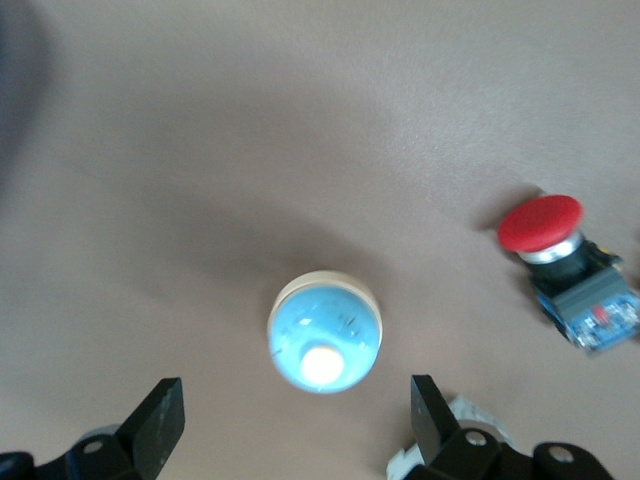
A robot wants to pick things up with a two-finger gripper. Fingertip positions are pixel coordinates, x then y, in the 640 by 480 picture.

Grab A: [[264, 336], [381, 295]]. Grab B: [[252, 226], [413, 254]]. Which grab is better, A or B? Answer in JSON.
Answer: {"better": "A", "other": "misses"}

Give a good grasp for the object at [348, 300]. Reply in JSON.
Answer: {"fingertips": [[249, 316], [401, 331]]}

